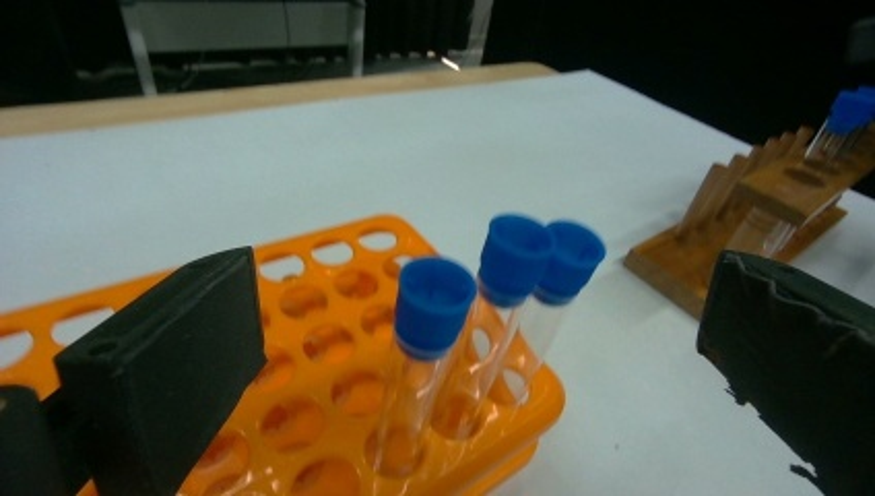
Operator: closer one? the orange rack at x=287, y=449 / the test tube at x=519, y=246
A) the orange rack
B) the test tube
Robot: B
Operator: How wide is the blue cap at x=436, y=284, for grasping purposes?
A) 3.0 cm
B) 1.4 cm
C) 6.2 cm
Robot: B
Operator: Whats the length of the blue cap at x=436, y=284
(in centimetres)
Robot: 2.2 cm
Operator: Judging from the image, how far is the test tube at x=519, y=246 from the orange rack at x=287, y=449?
A) 9.0 cm
B) 13.2 cm
Robot: A
